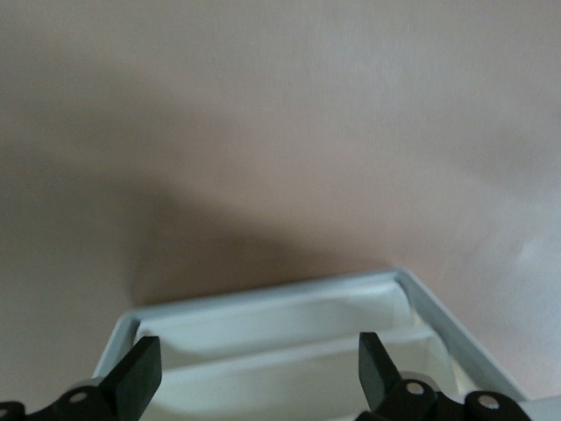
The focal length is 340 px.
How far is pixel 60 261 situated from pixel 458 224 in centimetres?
38.2

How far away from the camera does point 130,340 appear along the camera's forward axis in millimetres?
297

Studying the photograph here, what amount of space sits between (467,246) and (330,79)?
0.748 feet

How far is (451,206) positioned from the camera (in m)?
0.33

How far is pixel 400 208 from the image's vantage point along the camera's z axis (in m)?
0.33

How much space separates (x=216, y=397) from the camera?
263 millimetres

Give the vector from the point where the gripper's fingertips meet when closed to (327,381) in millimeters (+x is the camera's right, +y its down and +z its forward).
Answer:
(46, 73, 108)

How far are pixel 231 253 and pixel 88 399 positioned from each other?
22.0 cm

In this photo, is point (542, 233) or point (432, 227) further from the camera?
point (542, 233)

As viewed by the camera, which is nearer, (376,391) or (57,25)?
(376,391)

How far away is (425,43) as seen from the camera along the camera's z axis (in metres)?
0.27

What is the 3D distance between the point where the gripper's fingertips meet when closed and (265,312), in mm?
164

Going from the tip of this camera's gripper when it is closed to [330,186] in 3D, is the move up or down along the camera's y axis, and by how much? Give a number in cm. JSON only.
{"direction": "up", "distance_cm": 8.7}

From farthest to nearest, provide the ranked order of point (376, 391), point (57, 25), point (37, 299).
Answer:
point (37, 299) → point (57, 25) → point (376, 391)

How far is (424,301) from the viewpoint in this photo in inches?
11.86

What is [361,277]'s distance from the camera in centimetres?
33.7

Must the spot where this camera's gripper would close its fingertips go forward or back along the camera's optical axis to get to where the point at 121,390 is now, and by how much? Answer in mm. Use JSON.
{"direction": "back", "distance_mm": 49}

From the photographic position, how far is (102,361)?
26.7cm

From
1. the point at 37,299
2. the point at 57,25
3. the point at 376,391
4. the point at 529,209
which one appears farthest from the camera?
the point at 529,209

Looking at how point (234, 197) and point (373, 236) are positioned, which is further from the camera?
point (373, 236)

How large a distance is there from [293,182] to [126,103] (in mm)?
147

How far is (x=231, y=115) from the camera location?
0.27 metres

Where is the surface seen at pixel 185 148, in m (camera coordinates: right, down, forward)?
(-0.080, -0.054, 0.278)

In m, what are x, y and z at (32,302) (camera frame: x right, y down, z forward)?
(-0.234, 0.082, 0.314)

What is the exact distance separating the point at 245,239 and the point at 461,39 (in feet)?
0.81

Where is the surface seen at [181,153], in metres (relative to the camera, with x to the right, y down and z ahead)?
(-0.084, -0.050, 0.279)

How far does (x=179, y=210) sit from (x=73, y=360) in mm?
204
